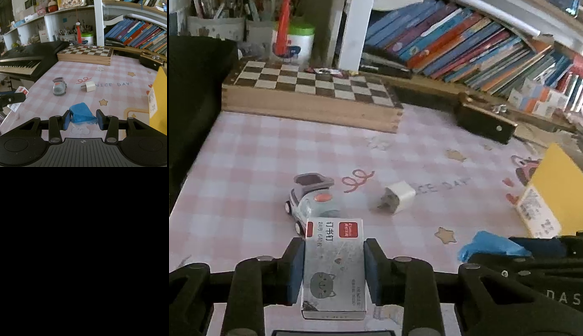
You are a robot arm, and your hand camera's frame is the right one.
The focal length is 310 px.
what is distance of point <280, 266> to the camera
Report lengths in millimeters. approximately 100 mm
Estimate the distance from the camera to point <352, 123>. Report lengths in millimeters. approximately 493 mm
How far does point <471, 183> lie from the point of view of this shot (millimeters)? approximately 460 mm
I'm trying to tell which is farther from the camera, point <399, 290> or point <541, 132>. point <541, 132>
What's the 3D distance point <401, 66> to point <541, 132> (millimeters)? approximately 419 mm
How far apart, point to point, are point <485, 296> and point <399, 290> (millimeters)? approximately 31 mm
So how far away from us is point <401, 66> in this picture (millimeters)? approximately 656 mm
Could you tell me how far apart point <471, 183> and point <352, 123> really are (millimeters)? approximately 207 mm
